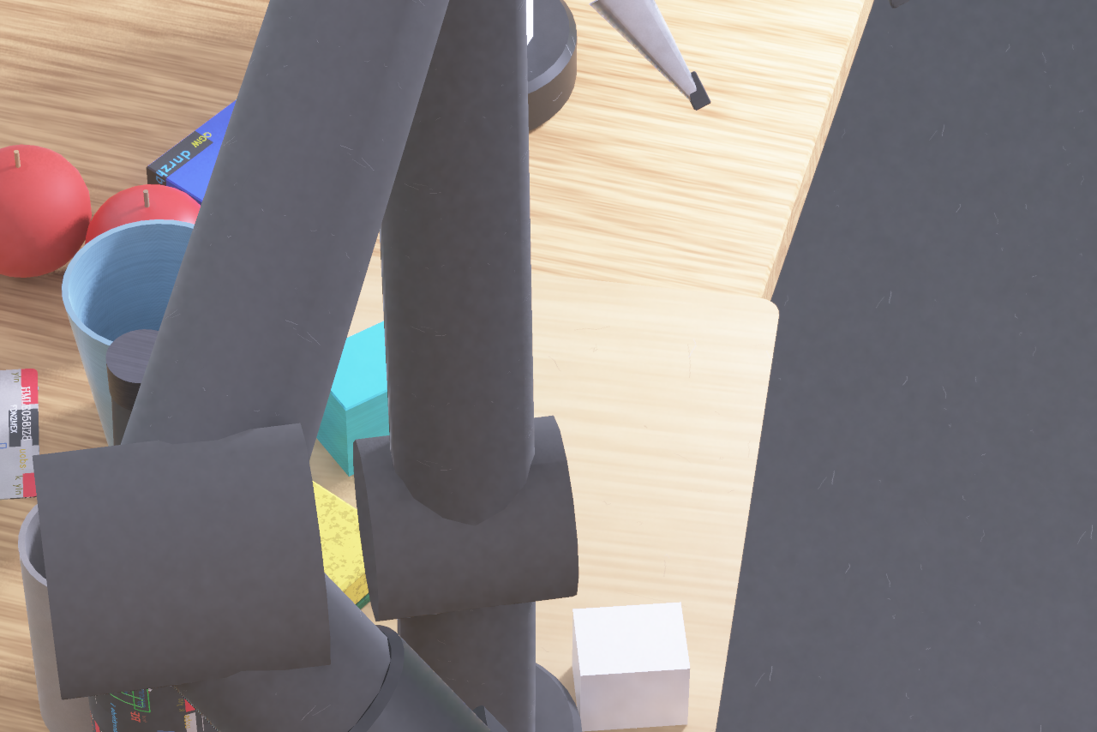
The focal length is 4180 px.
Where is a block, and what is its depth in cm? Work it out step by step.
Position in the image: (631, 666)
Edge pixels: (572, 670), (688, 663)
Size in pixels = sqrt((688 - 572)^2 + (670 - 663)^2) = 116 px
Physical size: about 5.3 cm
Distance from the camera = focal length * physical size / size in pixels = 4180 * 5.3 / 116 = 191.0 cm
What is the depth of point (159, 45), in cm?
225.2
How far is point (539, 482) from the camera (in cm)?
174.9
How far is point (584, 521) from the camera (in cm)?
201.9
